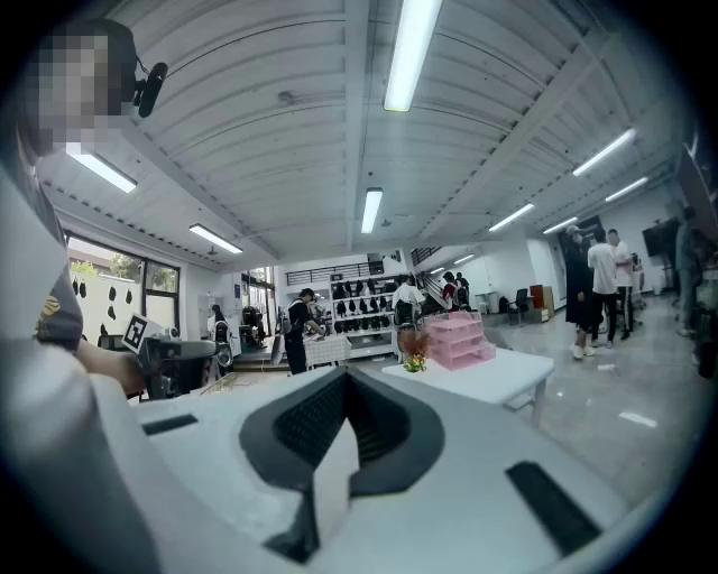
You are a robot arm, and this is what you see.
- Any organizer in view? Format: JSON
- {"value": true}
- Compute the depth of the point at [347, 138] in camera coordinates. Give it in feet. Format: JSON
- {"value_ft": 4.3}
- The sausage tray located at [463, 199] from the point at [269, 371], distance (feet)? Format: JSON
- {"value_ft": null}
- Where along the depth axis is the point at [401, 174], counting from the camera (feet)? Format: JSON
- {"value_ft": 6.6}
